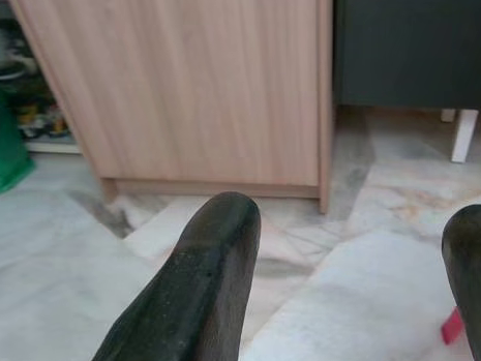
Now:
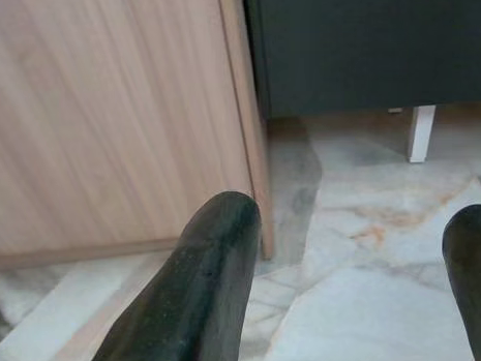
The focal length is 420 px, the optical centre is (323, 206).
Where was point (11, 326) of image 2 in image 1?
[133, 229]
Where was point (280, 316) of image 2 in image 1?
[325, 253]
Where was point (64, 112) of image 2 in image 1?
[203, 75]
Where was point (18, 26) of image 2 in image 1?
[190, 15]
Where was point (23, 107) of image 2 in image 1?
[178, 69]
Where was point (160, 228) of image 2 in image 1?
[247, 173]
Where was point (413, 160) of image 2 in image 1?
[454, 160]
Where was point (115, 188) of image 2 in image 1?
[222, 136]
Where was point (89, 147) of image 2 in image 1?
[213, 102]
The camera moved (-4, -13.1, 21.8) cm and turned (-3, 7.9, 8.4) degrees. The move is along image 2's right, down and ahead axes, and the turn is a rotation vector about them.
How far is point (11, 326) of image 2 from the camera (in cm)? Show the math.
Match in image 1: (133, 229)
Lens distortion: small
Without the rotation = (133, 229) rotated by (3, -7.9, -8.4) degrees = (63, 242)
Disparity in y = 242 - 326 = -84 px
Pixels from centre = 242 - 206 = 36 px
Depth = (focal length * move down - pixels from centre * move ahead) / disparity = (420 * (-13.1) - 36 * 21.8) / (-84) = (-5502 - 784.8) / (-84) = -6286.8 / (-84) = 74.8 cm
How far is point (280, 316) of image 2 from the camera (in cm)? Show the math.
Match in image 1: (325, 253)
Lens distortion: small
Without the rotation = (325, 253) rotated by (3, -7.9, -8.4) degrees = (272, 235)
Disparity in y = 235 - 316 = -81 px
Pixels from centre = 235 - 206 = 29 px
Depth = (focal length * move down - pixels from centre * move ahead) / disparity = (420 * (-13.1) - 29 * 21.8) / (-81) = (-5502 - 632.2) / (-81) = -6134.2 / (-81) = 75.7 cm
